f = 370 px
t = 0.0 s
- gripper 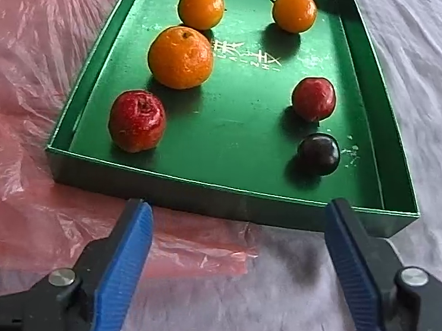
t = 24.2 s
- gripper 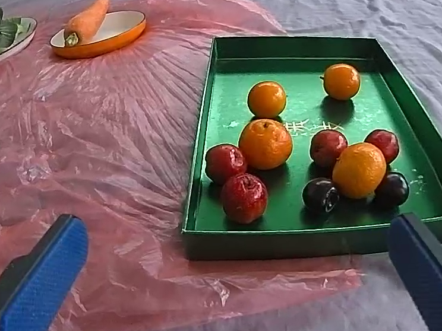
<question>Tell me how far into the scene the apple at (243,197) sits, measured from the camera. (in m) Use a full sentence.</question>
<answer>The apple at (243,197) is at a depth of 0.255 meters.</answer>
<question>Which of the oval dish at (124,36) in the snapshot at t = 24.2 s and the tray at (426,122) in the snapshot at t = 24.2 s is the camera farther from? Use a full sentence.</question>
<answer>Between the oval dish at (124,36) in the snapshot at t = 24.2 s and the tray at (426,122) in the snapshot at t = 24.2 s, the greater distance from the camera belongs to the oval dish.</answer>
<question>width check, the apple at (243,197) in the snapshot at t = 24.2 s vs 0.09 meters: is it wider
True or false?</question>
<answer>False.</answer>
